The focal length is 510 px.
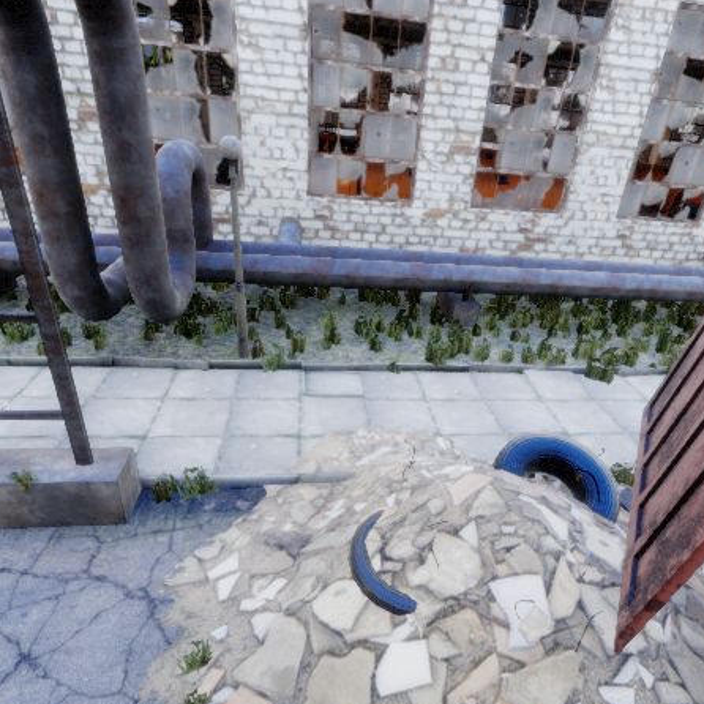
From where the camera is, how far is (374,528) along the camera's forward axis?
4.48 meters

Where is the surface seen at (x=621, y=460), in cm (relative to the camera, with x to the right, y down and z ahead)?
(384, 155, 678)

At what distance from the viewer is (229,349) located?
939cm

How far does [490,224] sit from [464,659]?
42.8 feet

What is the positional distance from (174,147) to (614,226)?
12.3m

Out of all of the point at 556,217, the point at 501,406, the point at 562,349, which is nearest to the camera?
the point at 501,406

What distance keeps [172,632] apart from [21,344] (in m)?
6.80

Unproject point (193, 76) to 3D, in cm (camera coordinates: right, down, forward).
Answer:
(-818, -1432, 2895)

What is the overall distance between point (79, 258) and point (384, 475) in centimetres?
507

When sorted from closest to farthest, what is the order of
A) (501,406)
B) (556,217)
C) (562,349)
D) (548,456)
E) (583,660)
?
1. (583,660)
2. (548,456)
3. (501,406)
4. (562,349)
5. (556,217)

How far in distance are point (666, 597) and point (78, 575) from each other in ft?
16.0

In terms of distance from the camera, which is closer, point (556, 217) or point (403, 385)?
point (403, 385)

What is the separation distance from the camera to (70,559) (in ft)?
16.2

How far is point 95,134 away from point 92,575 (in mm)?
11648

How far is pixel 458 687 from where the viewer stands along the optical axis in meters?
3.40

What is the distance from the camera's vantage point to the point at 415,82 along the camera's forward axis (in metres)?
47.1

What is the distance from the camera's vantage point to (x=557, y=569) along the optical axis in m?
3.84

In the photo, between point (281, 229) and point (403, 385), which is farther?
point (281, 229)

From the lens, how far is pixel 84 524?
5317 mm

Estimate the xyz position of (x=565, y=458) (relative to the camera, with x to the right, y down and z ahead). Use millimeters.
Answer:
(2485, 1241, 5566)

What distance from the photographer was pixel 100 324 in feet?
30.9

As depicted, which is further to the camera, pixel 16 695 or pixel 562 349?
pixel 562 349

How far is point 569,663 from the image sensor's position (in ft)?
11.0
